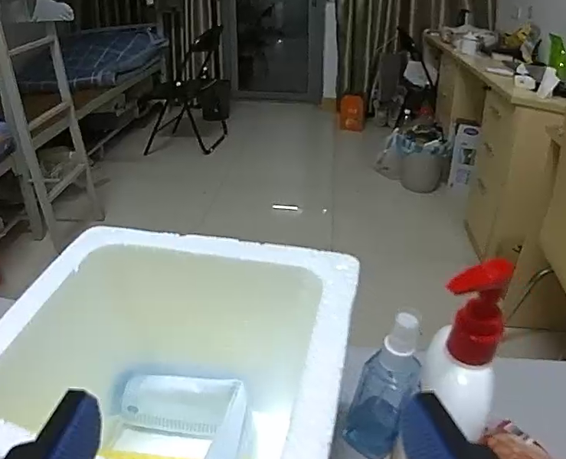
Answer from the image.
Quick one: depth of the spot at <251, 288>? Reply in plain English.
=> The spot at <251, 288> is at a depth of 275 millimetres.
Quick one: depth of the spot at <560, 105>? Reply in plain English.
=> The spot at <560, 105> is at a depth of 1435 millimetres.
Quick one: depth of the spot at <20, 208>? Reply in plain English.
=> The spot at <20, 208> is at a depth of 2033 millimetres.
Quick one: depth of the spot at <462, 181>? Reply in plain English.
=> The spot at <462, 181> is at a depth of 2406 millimetres.
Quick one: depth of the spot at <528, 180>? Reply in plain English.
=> The spot at <528, 180> is at a depth of 1568 millimetres.
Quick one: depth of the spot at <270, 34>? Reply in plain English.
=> The spot at <270, 34> is at a depth of 3584 millimetres.
